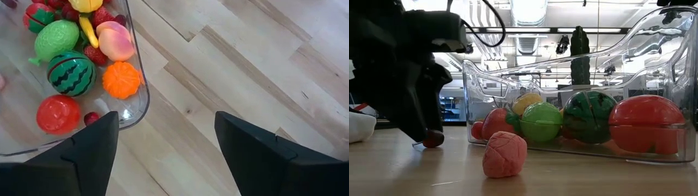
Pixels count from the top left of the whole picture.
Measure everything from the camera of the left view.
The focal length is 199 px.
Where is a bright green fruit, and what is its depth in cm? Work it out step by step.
Pixel: (56, 37)
Opposite edges: (34, 50), (78, 27)
Size in the image = sqrt((78 - 34)^2 + (50 - 27)^2) = 50 px
Real size ≈ 6.7 cm
Depth = focal length * real size / size in the image = 199 * 6.7 / 50 = 26.7 cm
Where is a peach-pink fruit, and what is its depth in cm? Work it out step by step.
Pixel: (115, 41)
Opposite edges: (108, 21), (121, 60)
Size in the image = sqrt((121 - 108)^2 + (60 - 21)^2) = 41 px
Real size ≈ 5.9 cm
Depth = focal length * real size / size in the image = 199 * 5.9 / 41 = 28.6 cm
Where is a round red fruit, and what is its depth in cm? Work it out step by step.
Pixel: (57, 114)
Opposite edges: (58, 95), (58, 134)
Size in the image = 134 - 95 = 39 px
Real size ≈ 5.2 cm
Depth = focal length * real size / size in the image = 199 * 5.2 / 39 = 26.5 cm
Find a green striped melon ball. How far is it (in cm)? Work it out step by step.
Pixel: (72, 73)
Opposite edges: (55, 57), (88, 90)
Size in the image = sqrt((88 - 55)^2 + (90 - 57)^2) = 47 px
Real size ≈ 5.7 cm
Depth = focal length * real size / size in the image = 199 * 5.7 / 47 = 24.1 cm
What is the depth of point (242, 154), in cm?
8.1
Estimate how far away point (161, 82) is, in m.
0.303
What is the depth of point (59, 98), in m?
0.260
